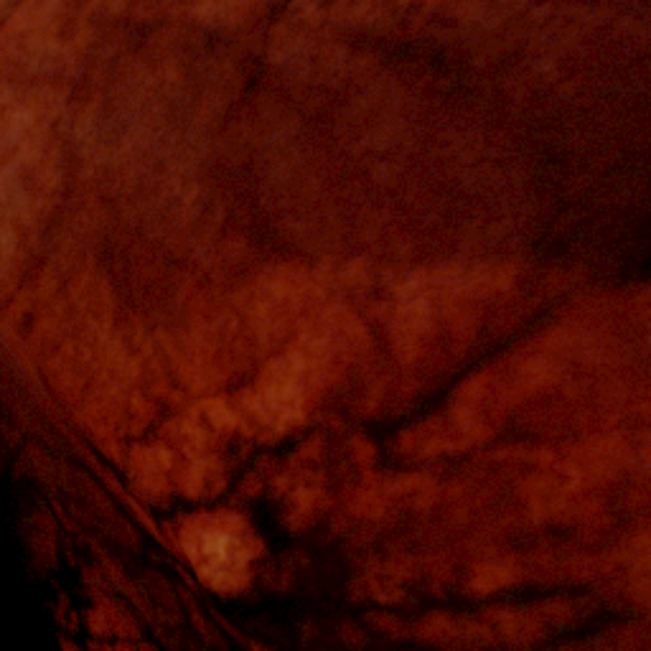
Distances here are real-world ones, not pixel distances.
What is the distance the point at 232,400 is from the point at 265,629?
121cm

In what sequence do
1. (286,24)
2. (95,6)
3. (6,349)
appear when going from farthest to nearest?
(6,349) → (95,6) → (286,24)

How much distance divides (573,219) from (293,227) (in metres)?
1.13

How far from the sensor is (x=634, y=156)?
3386 millimetres

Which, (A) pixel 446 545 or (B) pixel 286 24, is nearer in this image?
(A) pixel 446 545

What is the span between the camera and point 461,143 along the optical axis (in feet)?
11.7

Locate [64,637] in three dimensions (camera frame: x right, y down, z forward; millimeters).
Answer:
(-2082, 2461, 6331)

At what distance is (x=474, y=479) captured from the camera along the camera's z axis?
3.47 m

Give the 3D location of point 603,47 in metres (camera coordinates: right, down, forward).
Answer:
(1.04, -1.10, 3.44)

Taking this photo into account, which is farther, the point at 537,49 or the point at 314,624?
the point at 314,624

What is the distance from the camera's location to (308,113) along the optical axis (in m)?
3.79

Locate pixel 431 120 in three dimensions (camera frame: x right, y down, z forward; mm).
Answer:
(416, -886, 3622)

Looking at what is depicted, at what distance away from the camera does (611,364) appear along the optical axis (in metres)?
3.35

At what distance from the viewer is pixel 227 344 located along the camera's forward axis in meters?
3.85

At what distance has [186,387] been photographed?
3977 mm

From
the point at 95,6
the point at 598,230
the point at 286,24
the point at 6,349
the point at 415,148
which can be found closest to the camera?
the point at 598,230

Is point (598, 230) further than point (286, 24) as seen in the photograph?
No

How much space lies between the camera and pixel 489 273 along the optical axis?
3.51 metres

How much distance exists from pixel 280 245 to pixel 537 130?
115 cm

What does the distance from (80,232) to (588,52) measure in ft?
8.12

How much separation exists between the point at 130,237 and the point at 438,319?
5.14 ft

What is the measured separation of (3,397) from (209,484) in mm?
2671

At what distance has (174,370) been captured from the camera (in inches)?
157
